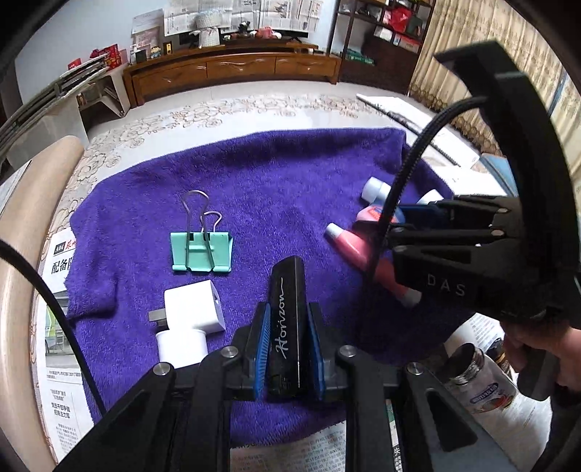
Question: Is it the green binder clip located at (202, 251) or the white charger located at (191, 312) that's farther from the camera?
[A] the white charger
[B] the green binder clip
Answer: B

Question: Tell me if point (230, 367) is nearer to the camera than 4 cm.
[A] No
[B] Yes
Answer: A

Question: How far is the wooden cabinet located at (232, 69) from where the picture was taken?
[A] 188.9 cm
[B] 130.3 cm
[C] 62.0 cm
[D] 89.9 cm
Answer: B

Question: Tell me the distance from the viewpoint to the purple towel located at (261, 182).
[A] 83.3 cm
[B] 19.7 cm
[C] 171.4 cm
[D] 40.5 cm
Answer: B

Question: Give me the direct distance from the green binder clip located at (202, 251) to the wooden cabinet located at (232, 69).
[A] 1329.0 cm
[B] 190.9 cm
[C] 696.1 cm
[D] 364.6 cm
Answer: B

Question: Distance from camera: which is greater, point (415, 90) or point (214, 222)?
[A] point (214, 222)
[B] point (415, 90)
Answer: B

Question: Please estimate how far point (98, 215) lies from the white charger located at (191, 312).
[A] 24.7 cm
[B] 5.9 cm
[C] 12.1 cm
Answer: C

